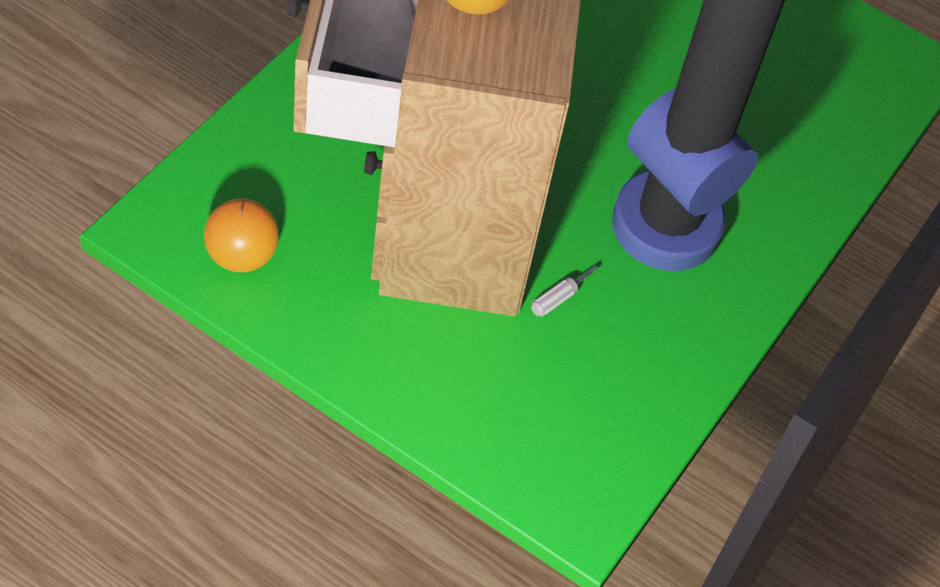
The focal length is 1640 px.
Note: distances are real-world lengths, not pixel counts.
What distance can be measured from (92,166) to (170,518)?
2.451 ft

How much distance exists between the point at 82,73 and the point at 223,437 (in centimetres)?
85.6

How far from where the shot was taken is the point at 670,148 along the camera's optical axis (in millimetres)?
1793

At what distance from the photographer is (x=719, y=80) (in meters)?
1.68

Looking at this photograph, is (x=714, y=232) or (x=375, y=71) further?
(x=714, y=232)

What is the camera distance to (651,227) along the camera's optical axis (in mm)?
1905

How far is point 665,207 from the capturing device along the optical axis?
186.4 centimetres

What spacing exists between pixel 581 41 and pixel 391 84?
57.4 cm

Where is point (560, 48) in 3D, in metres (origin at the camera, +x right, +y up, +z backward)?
(0.088, 0.239, -1.599)

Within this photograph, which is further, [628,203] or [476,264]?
[628,203]

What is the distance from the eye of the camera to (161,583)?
2.62 m

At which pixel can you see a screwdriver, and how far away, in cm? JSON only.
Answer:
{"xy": [559, 293], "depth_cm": 185.7}

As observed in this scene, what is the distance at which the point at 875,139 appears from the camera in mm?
2067

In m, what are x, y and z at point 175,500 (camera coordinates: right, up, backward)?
(-0.484, -0.341, -2.701)

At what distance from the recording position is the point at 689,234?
6.254ft

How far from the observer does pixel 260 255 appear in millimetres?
1810

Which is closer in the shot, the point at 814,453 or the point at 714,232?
the point at 814,453

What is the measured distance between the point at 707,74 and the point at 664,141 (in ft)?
0.43
